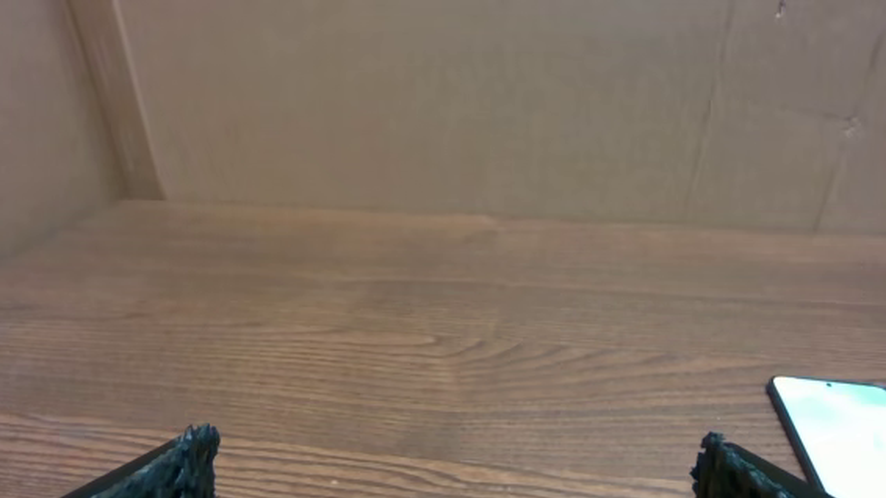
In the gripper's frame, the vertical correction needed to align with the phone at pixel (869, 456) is 14.4 cm down.
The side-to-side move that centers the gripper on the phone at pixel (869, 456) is 23.5 cm right.
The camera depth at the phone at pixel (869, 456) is 28.9 cm.
